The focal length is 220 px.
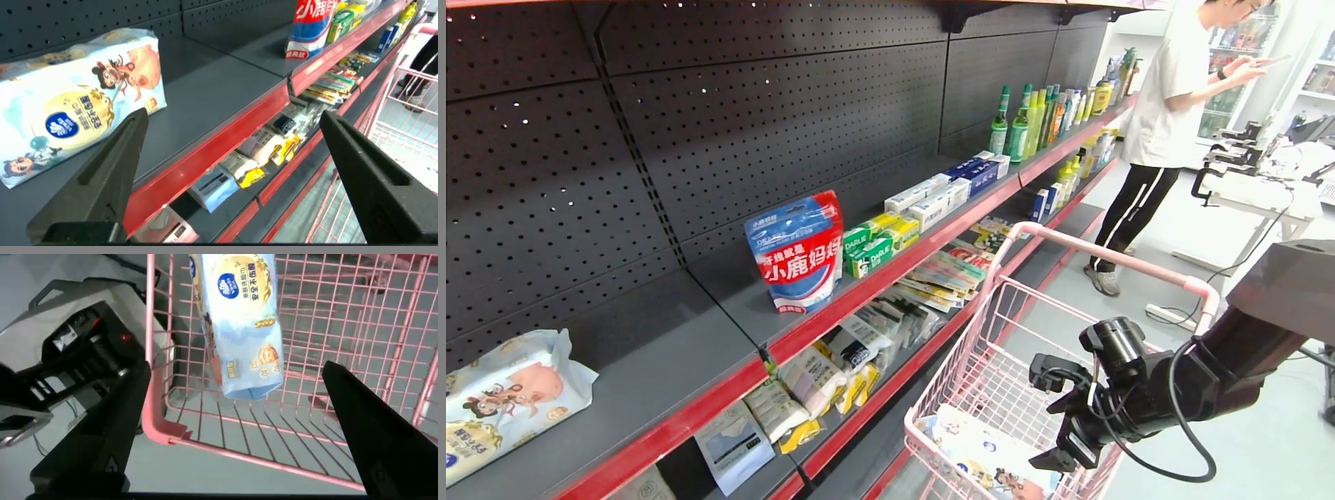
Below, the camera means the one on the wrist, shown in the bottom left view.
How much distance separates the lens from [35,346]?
833 mm

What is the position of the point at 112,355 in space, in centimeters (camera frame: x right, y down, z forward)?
(-38.1, -7.7, 81.3)

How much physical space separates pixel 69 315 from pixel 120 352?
0.206m

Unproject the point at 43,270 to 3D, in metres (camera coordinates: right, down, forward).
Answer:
(-0.715, -0.438, 0.917)

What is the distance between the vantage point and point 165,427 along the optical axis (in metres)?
0.254

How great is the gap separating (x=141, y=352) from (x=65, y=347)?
1.043 ft

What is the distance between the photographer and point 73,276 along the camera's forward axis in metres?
0.905

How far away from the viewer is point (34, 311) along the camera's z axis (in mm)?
799

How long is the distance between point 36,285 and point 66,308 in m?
0.336

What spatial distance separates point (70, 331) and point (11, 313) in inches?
16.98

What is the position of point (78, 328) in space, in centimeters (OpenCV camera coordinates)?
(-50.7, -17.7, 81.2)

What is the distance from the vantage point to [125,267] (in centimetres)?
87.0

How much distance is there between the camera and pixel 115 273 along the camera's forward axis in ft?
2.878

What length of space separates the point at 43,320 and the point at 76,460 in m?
0.952

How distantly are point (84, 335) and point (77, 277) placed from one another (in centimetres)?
28.0

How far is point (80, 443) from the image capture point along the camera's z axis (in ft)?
0.262

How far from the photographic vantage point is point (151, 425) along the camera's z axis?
0.249 m

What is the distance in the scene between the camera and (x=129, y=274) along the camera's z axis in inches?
34.31
